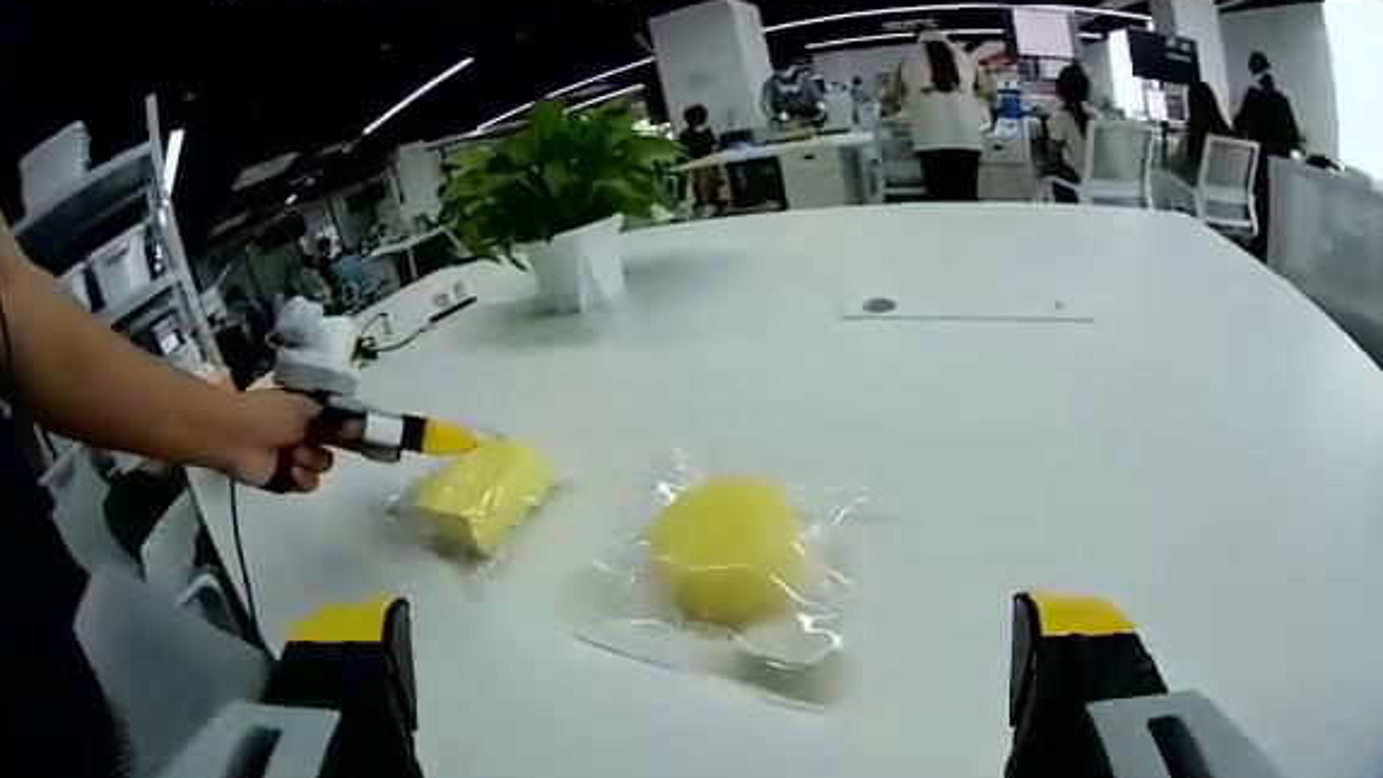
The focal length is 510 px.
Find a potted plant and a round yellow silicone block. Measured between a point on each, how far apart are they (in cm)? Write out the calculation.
Potted plant: pixel (593, 167), depth ≈ 66.9 cm
Round yellow silicone block: pixel (726, 557), depth ≈ 23.9 cm
Gap in the image plane ≈ 43.0 cm
Depth gap = 66.9 − 23.9 = 43.0 cm
Straight-line distance = √(gap in the image plane² + depth gap²) = √(43.0² + 43.0²) = 60.8 cm
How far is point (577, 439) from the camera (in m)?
0.440
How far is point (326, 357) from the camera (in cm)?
30.5
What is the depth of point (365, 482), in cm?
44.6
